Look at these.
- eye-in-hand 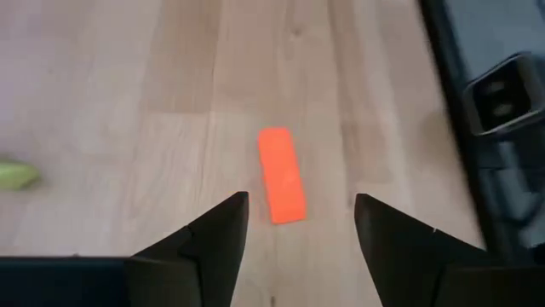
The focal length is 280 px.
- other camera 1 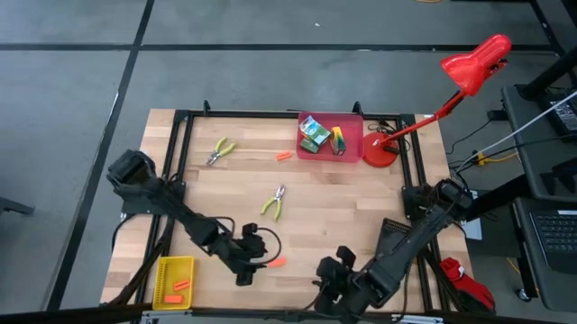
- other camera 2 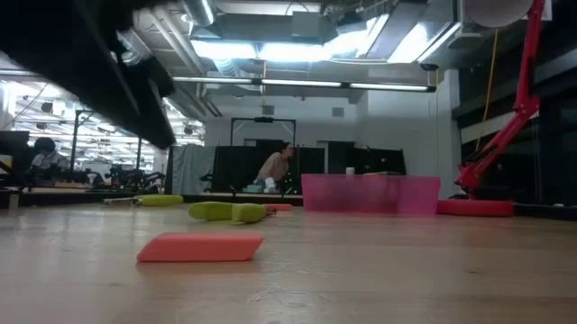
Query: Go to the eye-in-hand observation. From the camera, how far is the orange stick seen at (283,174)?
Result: 17.5 cm
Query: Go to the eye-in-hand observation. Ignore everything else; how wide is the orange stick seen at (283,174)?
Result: 2.4 cm
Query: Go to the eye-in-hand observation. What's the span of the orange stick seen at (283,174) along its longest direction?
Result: 6.3 cm
